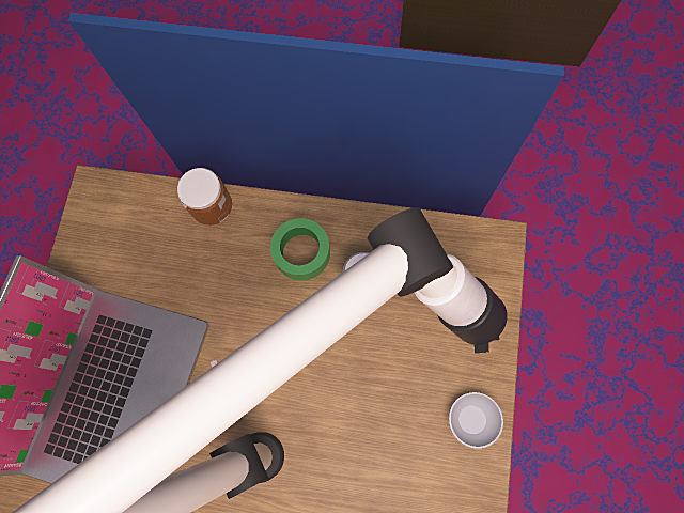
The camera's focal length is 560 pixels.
[request] Does the jar at <204, 196> appear deeper in the image than the spot at <642, 42>?
[reply] no
[request] Does the laptop at <81, 368> appear deeper in the image than the spot at <290, 105>?
[reply] no
[request] Does the spot at <31, 322> appear deeper in the image than the spot at <353, 286>?
[reply] yes
[request] Does the spot at <606, 49> appear deeper in the image than the bowl at <476, 420>?
[reply] yes
[request] What's the camera's distance to the spot at <19, 149> in cm?
[reply] Looks like 222.8 cm.
[request] The spot at <27, 11> — depth in cm?
[reply] It's roughly 240.4 cm from the lens.
[request] Please determine how far apart the jar at <204, 196> and the spot at <27, 11> are. Measure in cm.
[reply] approx 196.3 cm
